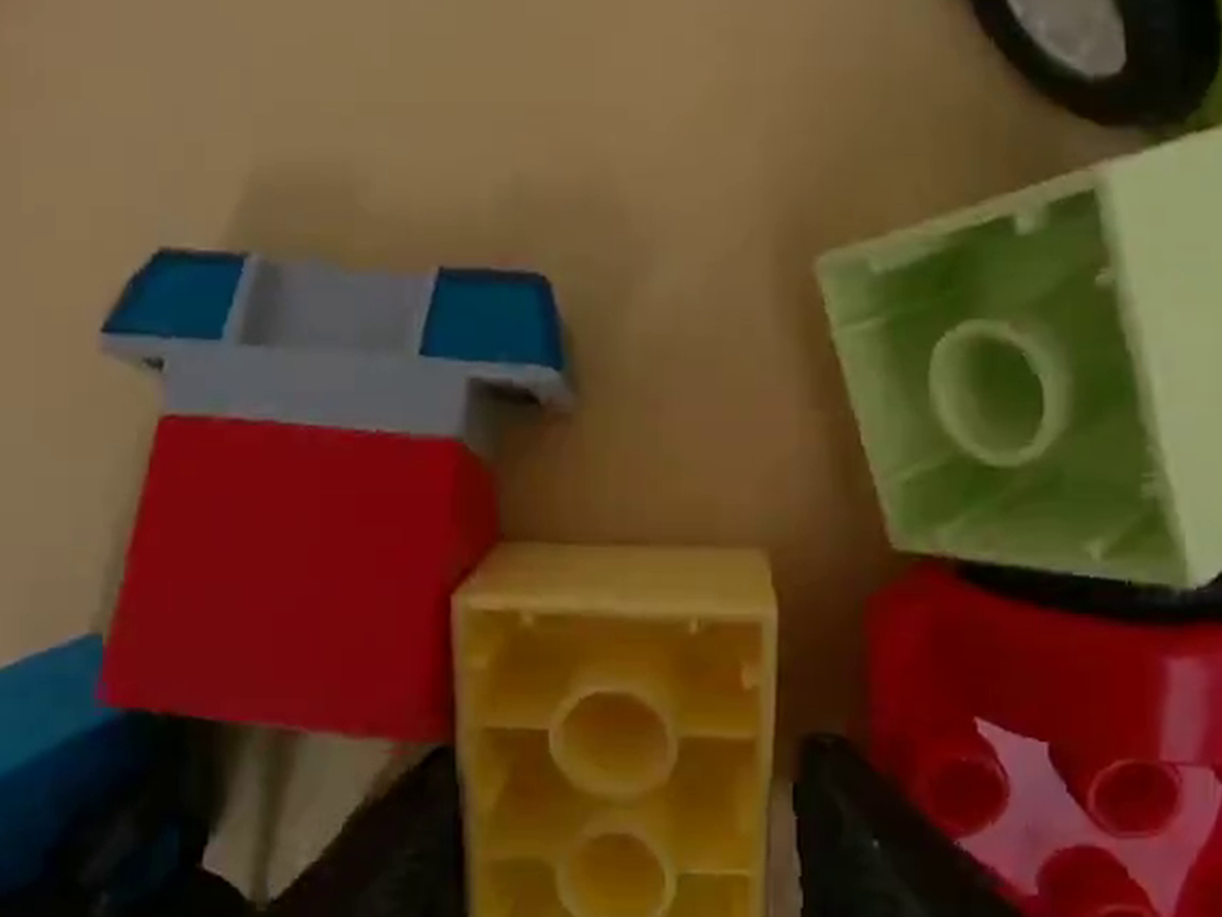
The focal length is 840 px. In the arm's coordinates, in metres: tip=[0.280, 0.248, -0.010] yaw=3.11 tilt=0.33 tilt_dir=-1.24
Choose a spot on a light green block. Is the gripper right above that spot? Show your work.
Light green block: at (1069, 349)
Where the gripper would land: (637, 787)
Offset right in the picture ≈ 0.036 m
Offset up in the picture ≈ 0.048 m
Picture right, in the arm's axes = (cos(yaw), sin(yaw)) = (cos(3.11), sin(3.11)) = (-1.000, 0.032)
Picture up, in the arm's axes = (-sin(yaw), cos(yaw)) = (-0.032, -1.000)
Move = offset right × picture right + offset up × picture up = 0.036 × (-1.000, 0.032) + 0.048 × (-0.032, -1.000) = (-0.038, -0.047) m
Goal = tip + move = (0.280, 0.248) + (-0.038, -0.047) = (0.242, 0.201) m
Length of the move = √((-0.038)² + (-0.047)²) = 0.060 m
Lined up (within 0.02 m)? 0.060 ≥ 0.02, so no
